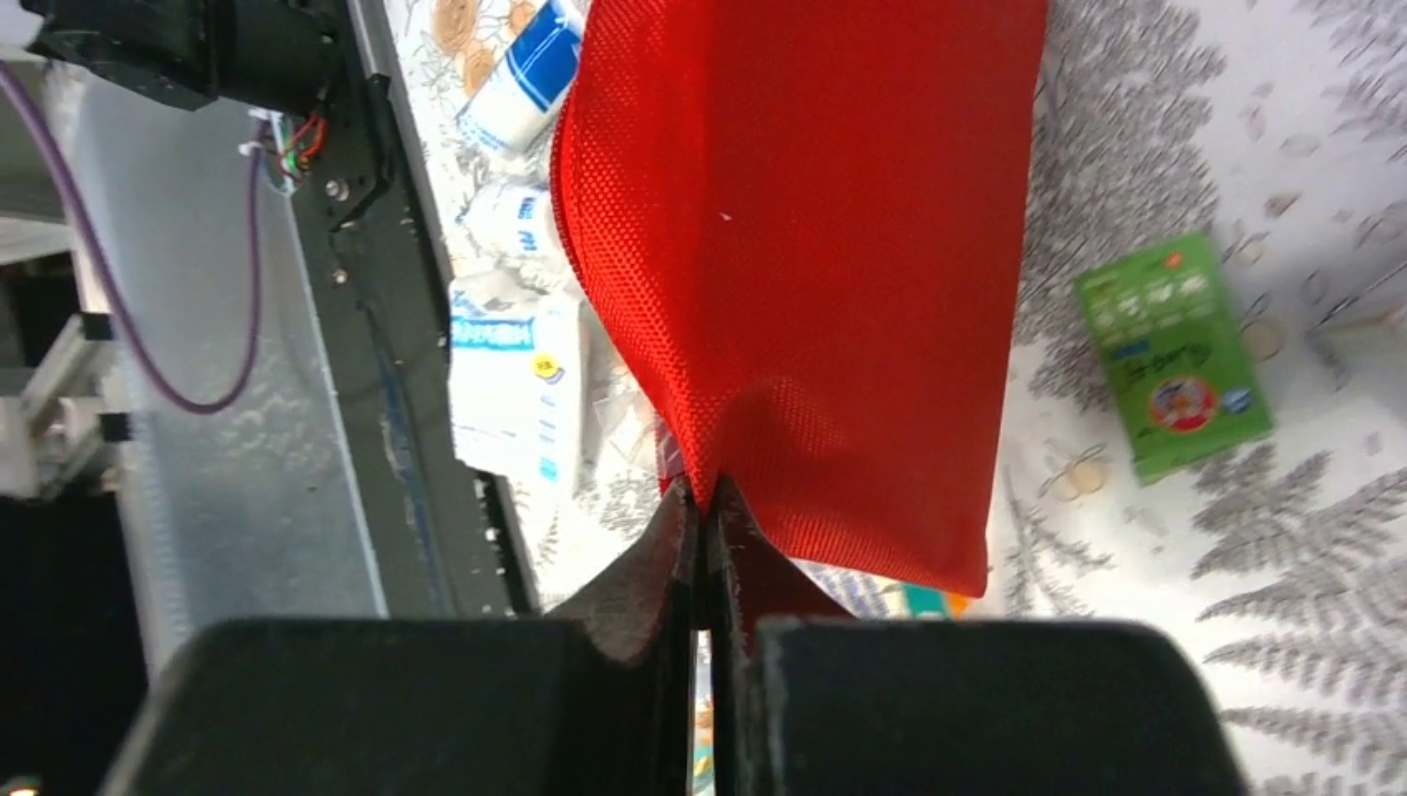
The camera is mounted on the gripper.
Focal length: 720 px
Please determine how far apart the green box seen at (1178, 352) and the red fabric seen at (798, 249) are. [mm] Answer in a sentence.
In the real scene, the green box and the red fabric are separated by 137 millimetres, point to point.
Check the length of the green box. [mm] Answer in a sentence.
The overall length of the green box works out to 63 millimetres.
